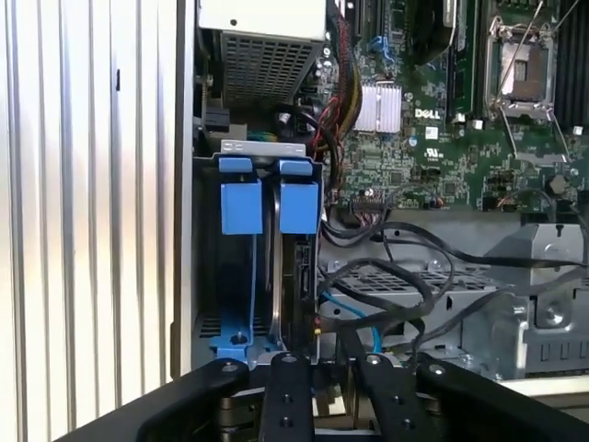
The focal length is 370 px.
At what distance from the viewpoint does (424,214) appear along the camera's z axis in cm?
36.3

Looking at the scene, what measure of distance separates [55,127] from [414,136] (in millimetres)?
320

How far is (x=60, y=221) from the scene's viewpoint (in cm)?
31.6

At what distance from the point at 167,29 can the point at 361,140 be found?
202 millimetres

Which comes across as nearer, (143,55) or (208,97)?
(208,97)

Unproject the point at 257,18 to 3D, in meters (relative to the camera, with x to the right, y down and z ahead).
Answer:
(-0.018, -0.100, 0.175)

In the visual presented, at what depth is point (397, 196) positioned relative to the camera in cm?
34.7

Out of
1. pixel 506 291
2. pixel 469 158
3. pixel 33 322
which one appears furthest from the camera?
pixel 469 158

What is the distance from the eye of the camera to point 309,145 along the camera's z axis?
0.882 ft

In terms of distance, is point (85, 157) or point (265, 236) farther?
point (85, 157)

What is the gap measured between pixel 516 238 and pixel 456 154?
0.100 m

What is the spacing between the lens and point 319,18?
0.181 metres

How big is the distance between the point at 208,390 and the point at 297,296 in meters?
0.113

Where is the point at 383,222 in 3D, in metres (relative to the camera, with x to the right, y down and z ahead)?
(0.082, -0.003, 0.334)

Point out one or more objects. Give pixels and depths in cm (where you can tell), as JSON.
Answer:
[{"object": "disk", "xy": [293, 285], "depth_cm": 20.1}, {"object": "ribbed metal table", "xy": [82, 222], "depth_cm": 31.9}, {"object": "open computer case", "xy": [184, 184], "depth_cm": 17.0}, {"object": "green motherboard", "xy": [433, 129], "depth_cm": 34.9}, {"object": "thin blue cable", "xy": [347, 308]}, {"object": "perforated silver power supply", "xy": [262, 65], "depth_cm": 21.5}]

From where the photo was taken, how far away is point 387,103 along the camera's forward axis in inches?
13.10

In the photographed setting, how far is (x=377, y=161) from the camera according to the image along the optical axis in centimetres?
34.1

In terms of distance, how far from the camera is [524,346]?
0.218 metres
